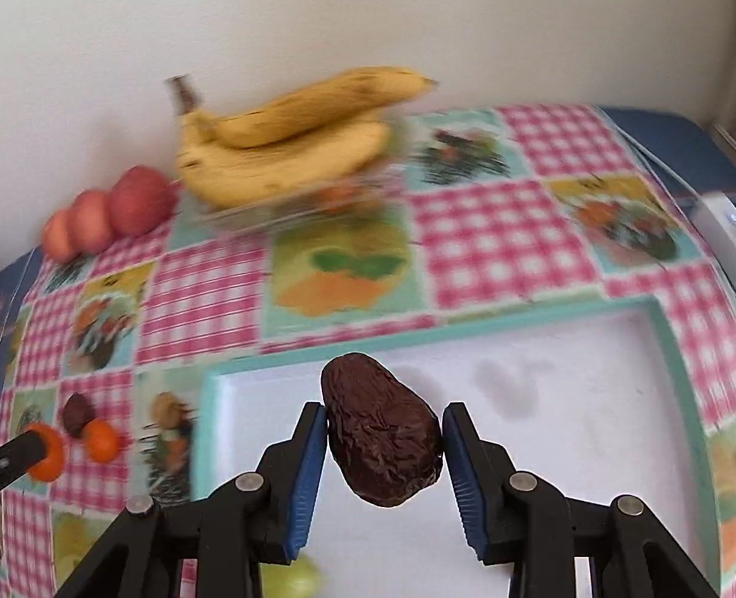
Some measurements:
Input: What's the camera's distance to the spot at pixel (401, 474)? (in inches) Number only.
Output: 3.8
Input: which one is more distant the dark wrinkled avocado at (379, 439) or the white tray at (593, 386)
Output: white tray
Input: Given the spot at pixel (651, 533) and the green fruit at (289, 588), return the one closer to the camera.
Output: spot at pixel (651, 533)
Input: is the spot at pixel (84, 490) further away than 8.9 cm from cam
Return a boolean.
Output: True
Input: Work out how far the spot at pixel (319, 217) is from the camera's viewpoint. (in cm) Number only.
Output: 30.2
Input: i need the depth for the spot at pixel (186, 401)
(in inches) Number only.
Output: 9.4
